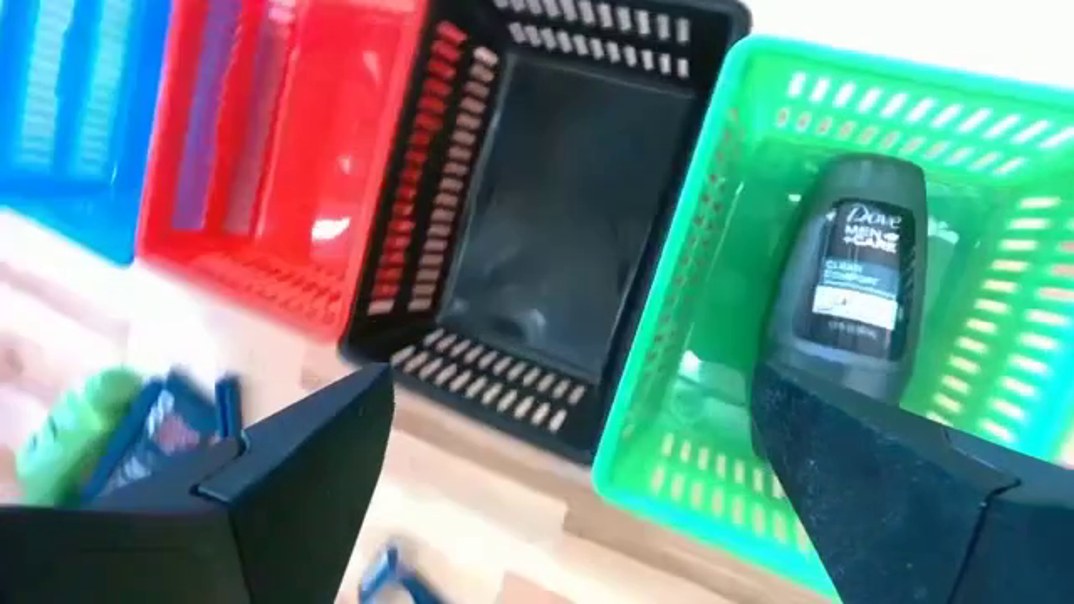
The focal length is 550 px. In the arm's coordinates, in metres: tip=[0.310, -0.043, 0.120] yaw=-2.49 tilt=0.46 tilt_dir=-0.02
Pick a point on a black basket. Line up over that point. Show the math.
Black basket: at (557, 101)
Going straight down, the gripper lands at: (648, 342)
Offset right in the picture ≈ -0.050 m
Offset up in the picture ≈ 0.093 m
Picture right, in the arm's axes = (cos(yaw), sin(yaw)) = (cos(-2.49), sin(-2.49)) = (-0.795, -0.606)
Picture up, in the arm's axes = (-sin(yaw), cos(yaw)) = (0.606, -0.795)
Move = offset right × picture right + offset up × picture up = -0.050 × (-0.795, -0.606) + 0.093 × (0.606, -0.795) = (0.096, -0.044) m
New position = tip + move = (0.310, -0.043) + (0.096, -0.044) = (0.406, -0.087) m
Distance to move = √(0.096² + (-0.044)²) = 0.106 m
Lined up already (within 0.02 m)? 0.106 ≥ 0.02, so no
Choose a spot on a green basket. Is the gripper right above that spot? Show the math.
Green basket: at (811, 101)
Going straight down, the gripper lands at: (648, 342)
Offset right in the picture ≈ 0.047 m
Offset up in the picture ≈ 0.078 m
Picture right, in the arm's axes = (cos(yaw), sin(yaw)) = (cos(-2.49), sin(-2.49)) = (-0.795, -0.606)
Picture up, in the arm's axes = (-sin(yaw), cos(yaw)) = (0.606, -0.795)
Move = offset right × picture right + offset up × picture up = 0.047 × (-0.795, -0.606) + 0.078 × (0.606, -0.795) = (0.010, -0.090) m
New position = tip + move = (0.310, -0.043) + (0.010, -0.090) = (0.320, -0.133) m
Distance to move = √(0.010² + (-0.090)²) = 0.091 m
Lined up (within 0.02 m)? 0.091 ≥ 0.02, so no
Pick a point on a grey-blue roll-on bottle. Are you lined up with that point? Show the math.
Grey-blue roll-on bottle: at (844, 312)
Going straight down, the gripper lands at: (648, 342)
Offset right in the picture ≈ 0.059 m
Offset up in the picture ≈ 0.009 m
Picture right, in the arm's axes = (cos(yaw), sin(yaw)) = (cos(-2.49), sin(-2.49)) = (-0.795, -0.606)
Picture up, in the arm's axes = (-sin(yaw), cos(yaw)) = (0.606, -0.795)
Move = offset right × picture right + offset up × picture up = 0.059 × (-0.795, -0.606) + 0.009 × (0.606, -0.795) = (-0.041, -0.043) m
New position = tip + move = (0.310, -0.043) + (-0.041, -0.043) = (0.269, -0.086) m
Distance to move = √((-0.041)² + (-0.043)²) = 0.059 m
Lined up (within 0.02 m)? 0.059 ≥ 0.02, so no
